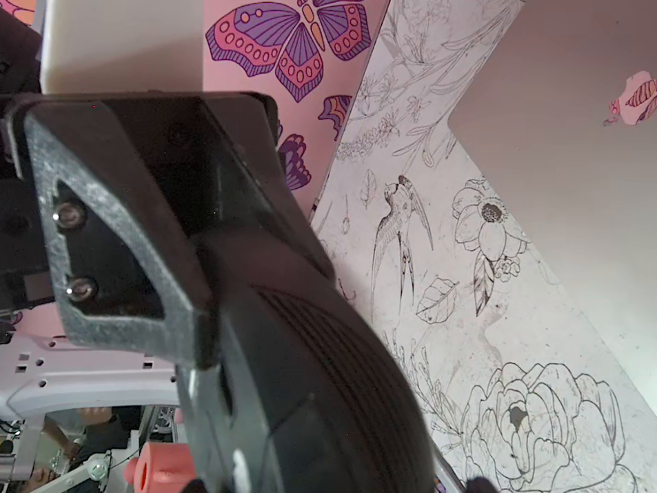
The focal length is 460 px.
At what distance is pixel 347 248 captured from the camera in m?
0.600

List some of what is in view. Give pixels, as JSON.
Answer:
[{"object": "black mouse", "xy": [330, 409]}]

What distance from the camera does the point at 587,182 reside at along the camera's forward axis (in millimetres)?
318

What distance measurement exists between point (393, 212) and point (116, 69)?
40.4 cm

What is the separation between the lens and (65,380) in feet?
1.329

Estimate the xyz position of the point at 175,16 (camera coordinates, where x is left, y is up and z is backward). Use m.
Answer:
(0.047, 0.066, -0.143)

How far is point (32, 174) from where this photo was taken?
0.130m

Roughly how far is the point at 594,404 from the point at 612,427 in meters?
0.016

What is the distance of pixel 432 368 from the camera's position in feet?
1.385

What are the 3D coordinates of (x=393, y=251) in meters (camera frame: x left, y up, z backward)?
(-0.071, -0.005, -0.512)

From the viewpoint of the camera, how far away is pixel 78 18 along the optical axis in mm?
133

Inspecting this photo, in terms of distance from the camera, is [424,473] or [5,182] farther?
[5,182]

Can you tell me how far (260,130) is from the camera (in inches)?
5.54

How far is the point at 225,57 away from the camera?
66.9 centimetres

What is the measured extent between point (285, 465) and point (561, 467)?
0.300 meters

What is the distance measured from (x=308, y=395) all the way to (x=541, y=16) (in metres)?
0.407

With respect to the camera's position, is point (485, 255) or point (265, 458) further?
point (485, 255)

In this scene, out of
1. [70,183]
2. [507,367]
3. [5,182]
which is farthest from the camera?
[507,367]
